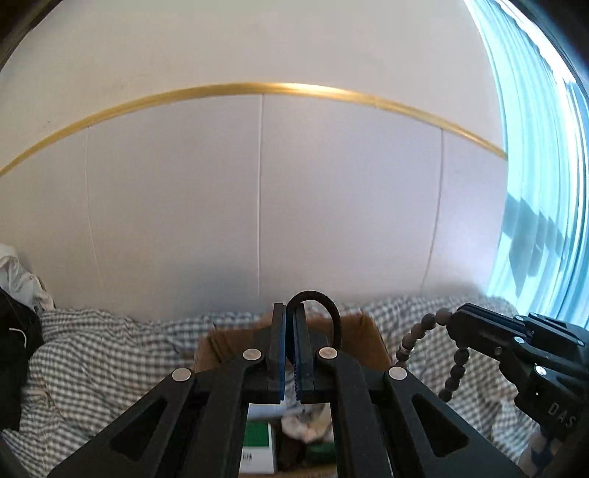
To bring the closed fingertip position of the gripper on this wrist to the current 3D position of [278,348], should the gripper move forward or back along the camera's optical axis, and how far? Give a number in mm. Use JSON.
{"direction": "back", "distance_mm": 47}

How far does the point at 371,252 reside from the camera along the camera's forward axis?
16.48 inches

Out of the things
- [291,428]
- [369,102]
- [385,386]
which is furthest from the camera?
[369,102]

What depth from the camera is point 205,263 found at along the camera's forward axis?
38.7 centimetres

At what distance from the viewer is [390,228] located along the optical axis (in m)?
0.405

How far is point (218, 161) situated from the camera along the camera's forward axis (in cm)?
32.9

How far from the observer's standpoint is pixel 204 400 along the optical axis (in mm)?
60

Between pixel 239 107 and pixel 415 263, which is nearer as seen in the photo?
pixel 239 107

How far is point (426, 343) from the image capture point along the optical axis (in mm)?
365

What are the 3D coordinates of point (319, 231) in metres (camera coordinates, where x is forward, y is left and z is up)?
(0.392, -0.055, 0.033)

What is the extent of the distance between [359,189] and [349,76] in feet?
0.697

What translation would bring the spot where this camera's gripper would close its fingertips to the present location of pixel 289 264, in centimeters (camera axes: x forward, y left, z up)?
(27.7, -0.3, 1.0)

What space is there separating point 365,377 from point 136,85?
48.4 cm

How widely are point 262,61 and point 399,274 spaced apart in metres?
0.490

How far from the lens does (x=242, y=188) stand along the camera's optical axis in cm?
35.0

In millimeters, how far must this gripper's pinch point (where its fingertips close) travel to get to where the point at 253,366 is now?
60

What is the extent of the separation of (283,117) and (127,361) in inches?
19.32

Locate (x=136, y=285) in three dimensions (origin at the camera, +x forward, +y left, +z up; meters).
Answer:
(0.384, 0.308, -0.071)

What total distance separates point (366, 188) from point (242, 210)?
0.719 ft

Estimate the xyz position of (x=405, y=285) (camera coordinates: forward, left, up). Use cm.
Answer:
(45.6, -26.3, -7.8)

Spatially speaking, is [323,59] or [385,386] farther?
[323,59]

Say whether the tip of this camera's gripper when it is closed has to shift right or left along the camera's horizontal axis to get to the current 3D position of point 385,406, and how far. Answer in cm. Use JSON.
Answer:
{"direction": "right", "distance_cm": 3.2}

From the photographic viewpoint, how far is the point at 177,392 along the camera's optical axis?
55 mm

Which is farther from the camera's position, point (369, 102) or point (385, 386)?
point (369, 102)

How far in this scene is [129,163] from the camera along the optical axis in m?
0.303

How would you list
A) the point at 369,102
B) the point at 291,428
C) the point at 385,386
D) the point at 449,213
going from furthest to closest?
the point at 449,213 > the point at 369,102 > the point at 291,428 > the point at 385,386

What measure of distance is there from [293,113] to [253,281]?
0.987 ft
